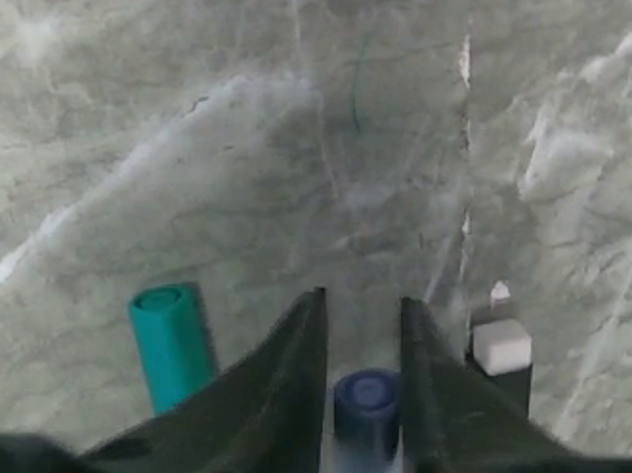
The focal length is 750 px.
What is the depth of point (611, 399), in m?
0.205
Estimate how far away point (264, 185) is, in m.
0.151
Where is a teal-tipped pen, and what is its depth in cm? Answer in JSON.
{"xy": [176, 357], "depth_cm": 14.9}
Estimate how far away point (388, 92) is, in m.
0.154
